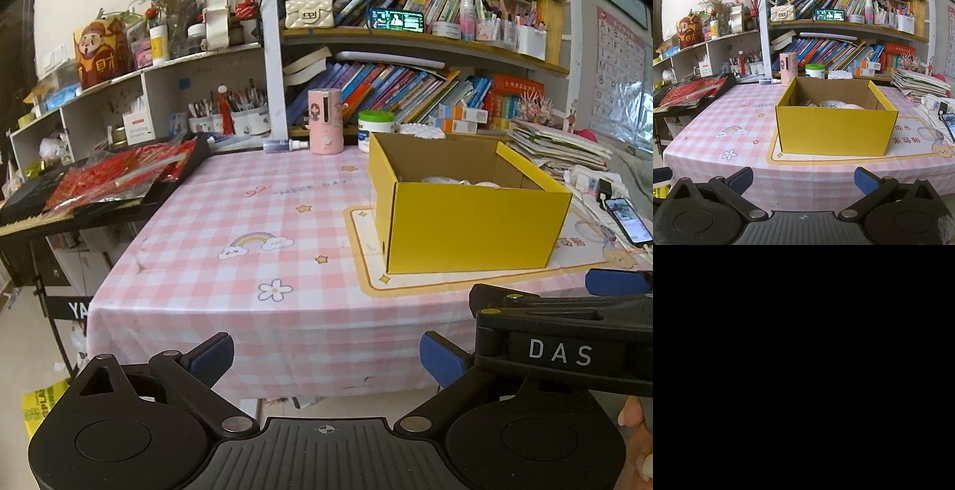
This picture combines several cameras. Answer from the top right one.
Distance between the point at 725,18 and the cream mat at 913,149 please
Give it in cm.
Roughly 115.4 cm.
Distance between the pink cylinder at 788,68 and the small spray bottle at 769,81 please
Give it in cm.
Roughly 13.7 cm.
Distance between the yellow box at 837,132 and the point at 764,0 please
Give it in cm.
Roughly 73.8 cm.
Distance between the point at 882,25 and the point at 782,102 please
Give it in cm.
Roughly 70.3 cm.
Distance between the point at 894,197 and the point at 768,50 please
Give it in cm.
Roughly 81.5 cm.
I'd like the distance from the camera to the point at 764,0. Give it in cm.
Looks like 58.7 cm.
